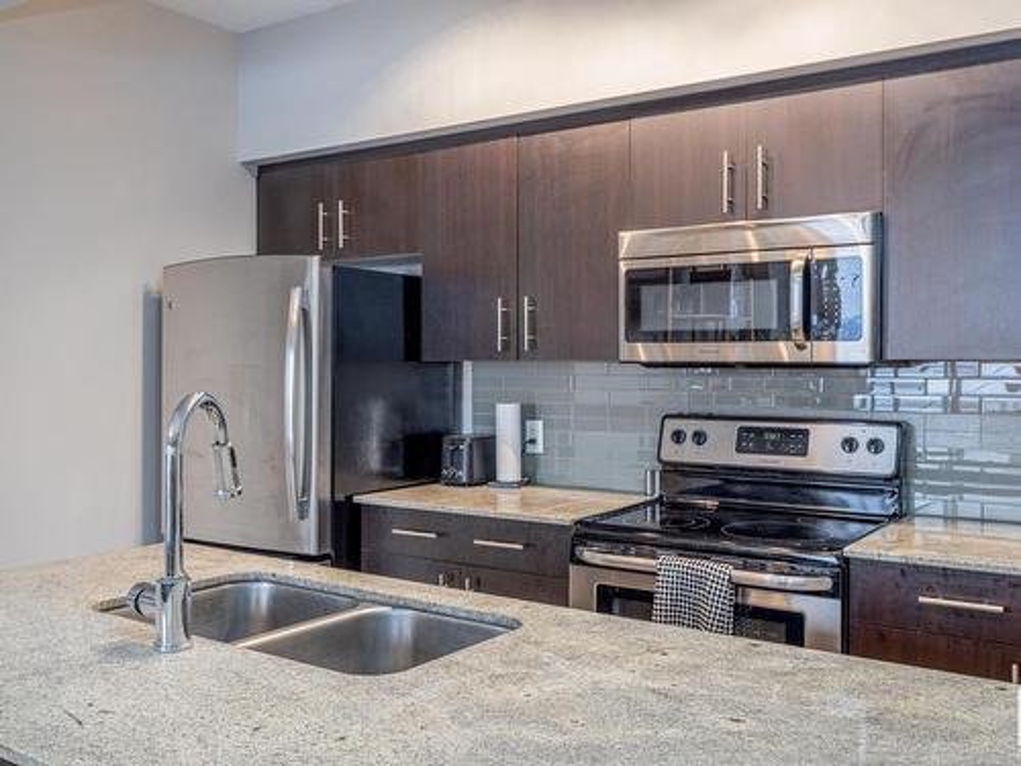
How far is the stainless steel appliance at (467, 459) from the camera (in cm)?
354.7
